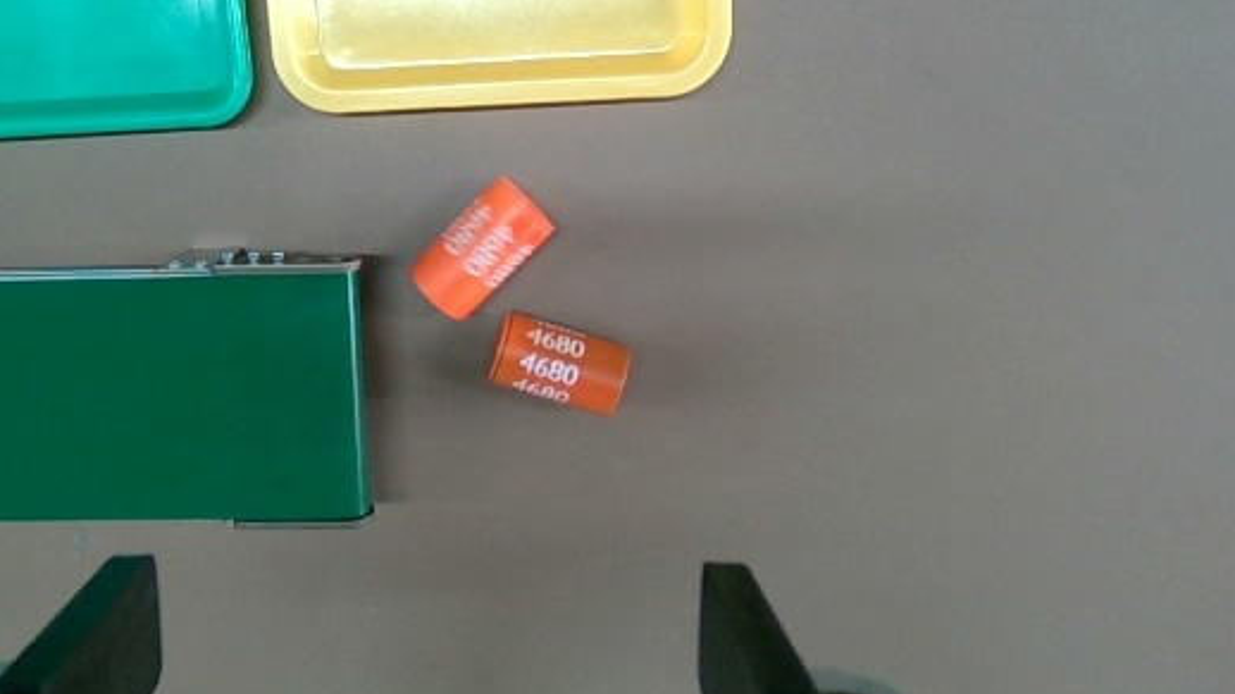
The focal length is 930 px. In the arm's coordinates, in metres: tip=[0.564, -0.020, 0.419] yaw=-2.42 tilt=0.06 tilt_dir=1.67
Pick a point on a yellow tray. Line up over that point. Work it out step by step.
Yellow tray: pixel (449, 8)
Going straight down, the gripper lands at: (495, 247)
Offset right in the image ≈ -0.027 m
Offset up in the image ≈ 0.139 m
Image right, in the arm's axes = (cos(yaw), sin(yaw)) = (cos(-2.42), sin(-2.42)) = (-0.751, -0.661)
Image up, in the arm's axes = (-sin(yaw), cos(yaw)) = (0.661, -0.751)
Move = offset right · image right + offset up · image up = -0.027 · (-0.751, -0.661) + 0.139 · (0.661, -0.751) = (0.112, -0.087) m
Goal = tip + move = (0.564, -0.020) + (0.112, -0.087) = (0.676, -0.107) m
Distance to move = √(0.112² + (-0.087)²) = 0.142 m
Lined up before the move (within 0.02 m)? 0.142 ≥ 0.02, so no
